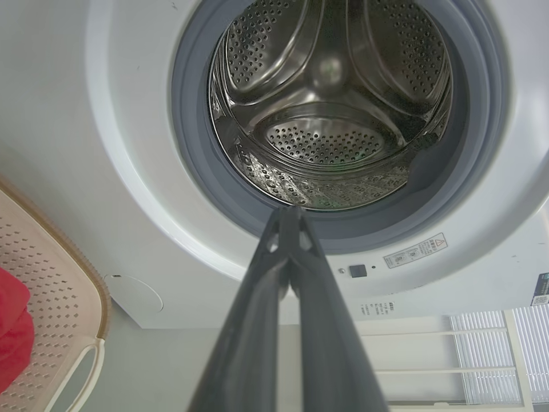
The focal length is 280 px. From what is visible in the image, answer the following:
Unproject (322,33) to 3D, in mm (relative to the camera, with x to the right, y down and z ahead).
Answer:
(97, -354, 558)

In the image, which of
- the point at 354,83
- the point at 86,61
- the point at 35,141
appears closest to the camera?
the point at 86,61

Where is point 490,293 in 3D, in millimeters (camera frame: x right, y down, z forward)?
(289, 118, 355)

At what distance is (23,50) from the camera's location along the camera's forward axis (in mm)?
284

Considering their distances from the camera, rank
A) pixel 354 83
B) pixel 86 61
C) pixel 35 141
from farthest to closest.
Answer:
pixel 354 83, pixel 35 141, pixel 86 61

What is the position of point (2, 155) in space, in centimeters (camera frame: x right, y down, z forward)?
(-35.7, -6.6, 37.9)

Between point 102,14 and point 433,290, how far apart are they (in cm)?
48.8

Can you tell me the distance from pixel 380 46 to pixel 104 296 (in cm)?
65.4

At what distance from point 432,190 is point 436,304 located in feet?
0.584

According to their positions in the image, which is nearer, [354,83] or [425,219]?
[425,219]

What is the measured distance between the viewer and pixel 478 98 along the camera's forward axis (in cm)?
24.2

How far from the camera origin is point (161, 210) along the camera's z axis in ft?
1.299

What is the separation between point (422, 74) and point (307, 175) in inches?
13.70

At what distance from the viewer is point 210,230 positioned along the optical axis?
0.408m

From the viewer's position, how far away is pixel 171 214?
1.317ft

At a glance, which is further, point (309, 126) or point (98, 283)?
point (309, 126)

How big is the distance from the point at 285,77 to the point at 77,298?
55.9 cm

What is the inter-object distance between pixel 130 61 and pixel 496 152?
385 mm

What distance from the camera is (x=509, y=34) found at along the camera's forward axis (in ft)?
0.692

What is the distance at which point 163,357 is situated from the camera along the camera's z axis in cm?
66.1

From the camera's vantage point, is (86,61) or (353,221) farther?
(353,221)

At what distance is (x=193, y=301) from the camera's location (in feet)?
1.602

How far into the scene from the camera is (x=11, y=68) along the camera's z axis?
0.299 m
